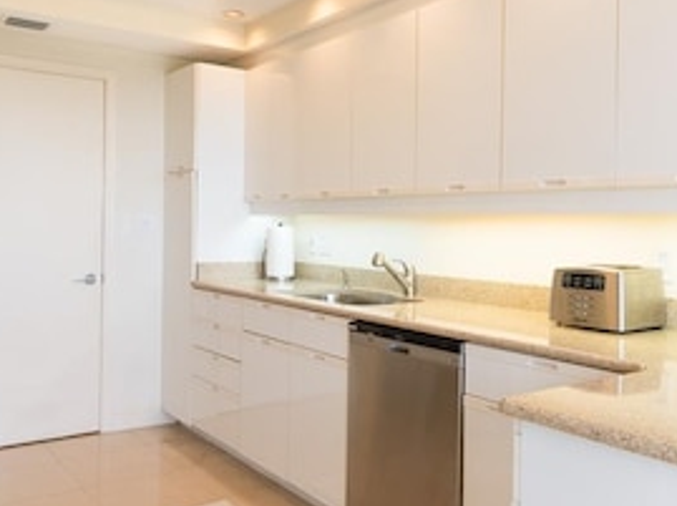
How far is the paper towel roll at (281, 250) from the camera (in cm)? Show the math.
Edge pixels: (279, 219), (278, 282)
Actual size ≈ 37.4 cm
Size in pixels = √((279 − 278)² + (282 − 219)²) = 63 px
Focal length ≈ 720 px
Distance from the camera = focal length × actual size ÷ size in pixels = 720 × 37.4 ÷ 63 = 427.4 cm
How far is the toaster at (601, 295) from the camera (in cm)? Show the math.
Edge pixels: (549, 299), (666, 299)
Actual size ≈ 38.7 cm
Size in pixels = 666 − 549 = 117 px
Distance from the camera = focal length × actual size ÷ size in pixels = 720 × 38.7 ÷ 117 = 238.2 cm
